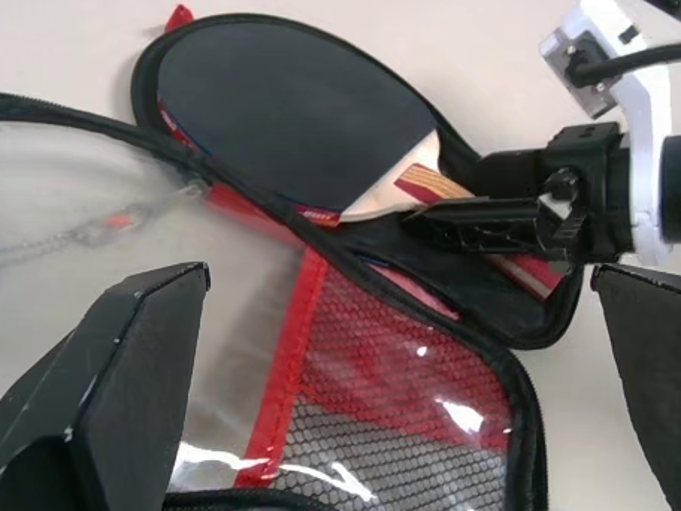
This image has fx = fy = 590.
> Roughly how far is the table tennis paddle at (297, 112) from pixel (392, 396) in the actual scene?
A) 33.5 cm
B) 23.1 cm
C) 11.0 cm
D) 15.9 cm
D
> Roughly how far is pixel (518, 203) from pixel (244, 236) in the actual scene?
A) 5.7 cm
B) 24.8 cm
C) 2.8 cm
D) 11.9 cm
D
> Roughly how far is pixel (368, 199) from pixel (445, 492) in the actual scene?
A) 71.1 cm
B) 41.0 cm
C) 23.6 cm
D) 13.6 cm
D
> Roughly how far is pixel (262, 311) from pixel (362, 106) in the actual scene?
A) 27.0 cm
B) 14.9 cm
B
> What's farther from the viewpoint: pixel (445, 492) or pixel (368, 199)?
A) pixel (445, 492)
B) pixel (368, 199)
B
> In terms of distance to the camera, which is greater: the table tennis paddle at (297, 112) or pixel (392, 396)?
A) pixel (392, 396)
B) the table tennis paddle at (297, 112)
B
